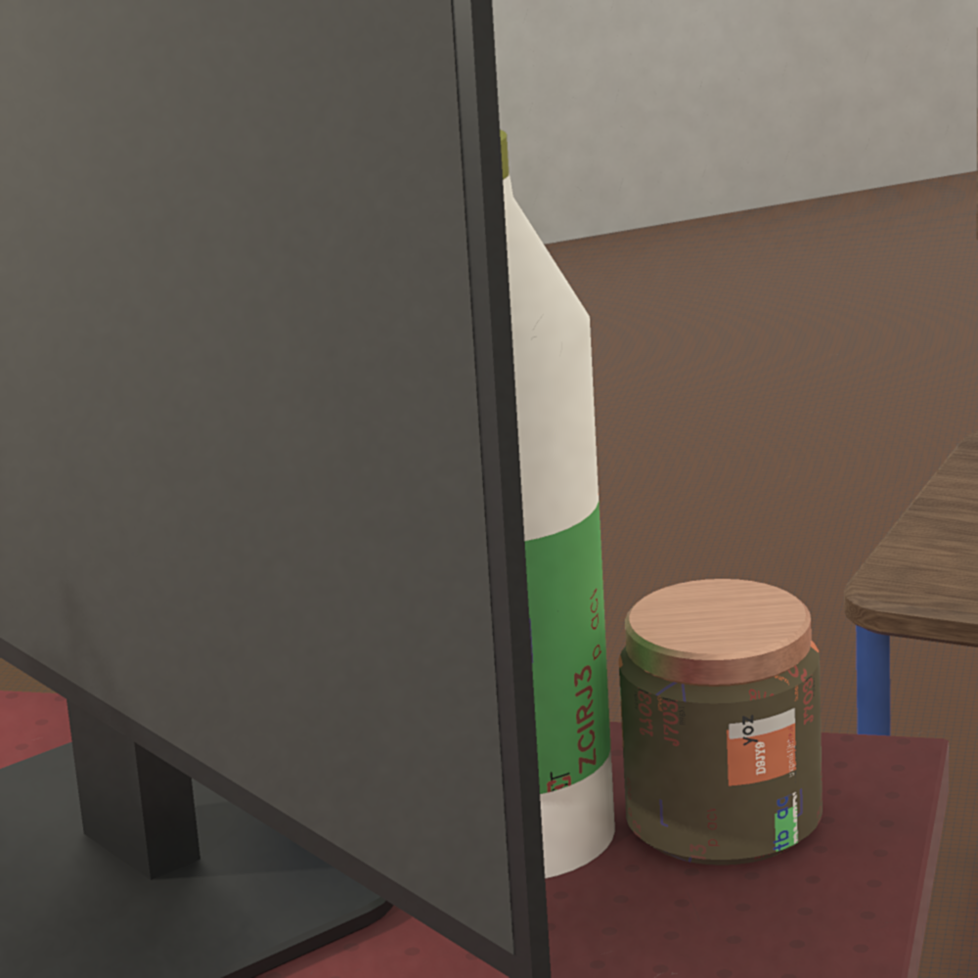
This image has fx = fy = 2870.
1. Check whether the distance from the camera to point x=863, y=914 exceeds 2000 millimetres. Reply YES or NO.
NO
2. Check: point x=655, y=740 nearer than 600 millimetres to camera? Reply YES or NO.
NO
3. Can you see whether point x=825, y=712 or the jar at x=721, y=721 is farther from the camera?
Point x=825, y=712
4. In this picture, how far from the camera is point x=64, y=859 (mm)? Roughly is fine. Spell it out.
One thousand two hundred twenty-seven millimetres
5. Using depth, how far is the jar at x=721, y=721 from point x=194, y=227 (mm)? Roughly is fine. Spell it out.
Three hundred twenty-three millimetres
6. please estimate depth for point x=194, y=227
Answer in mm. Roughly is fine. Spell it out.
One thousand three millimetres
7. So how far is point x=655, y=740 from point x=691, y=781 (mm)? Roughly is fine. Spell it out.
Twenty-three millimetres
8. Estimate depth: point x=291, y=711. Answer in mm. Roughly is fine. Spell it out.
One thousand forty-six millimetres
